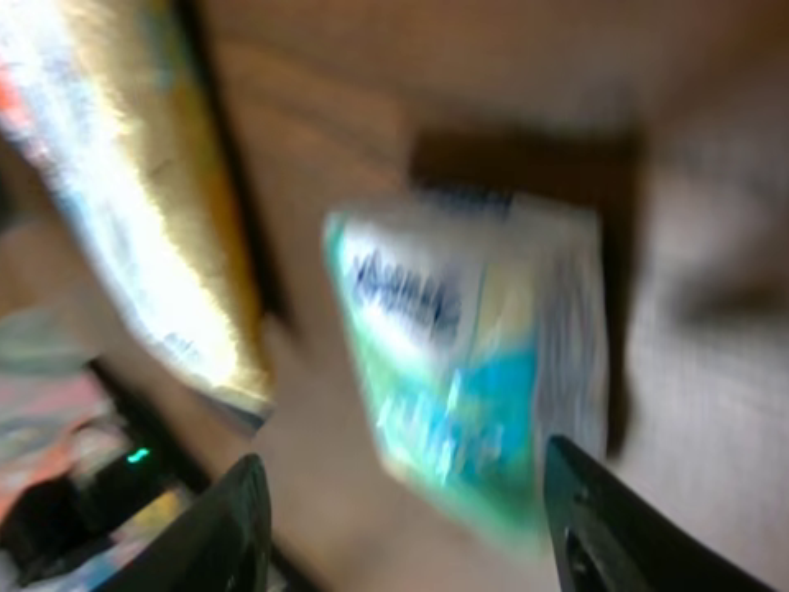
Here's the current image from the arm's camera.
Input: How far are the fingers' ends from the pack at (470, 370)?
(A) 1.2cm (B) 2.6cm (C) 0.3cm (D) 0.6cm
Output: (B)
